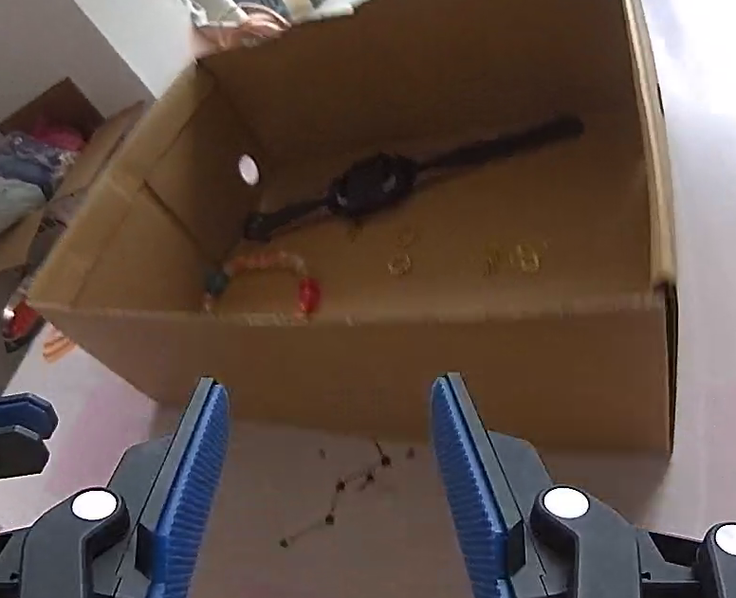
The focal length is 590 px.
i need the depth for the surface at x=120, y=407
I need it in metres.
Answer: 0.385
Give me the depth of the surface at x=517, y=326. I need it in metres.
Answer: 0.162
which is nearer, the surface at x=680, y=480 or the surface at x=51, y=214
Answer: surface at x=680, y=480
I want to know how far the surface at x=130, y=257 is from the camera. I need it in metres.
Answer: 0.365
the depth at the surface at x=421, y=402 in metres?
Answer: 0.225
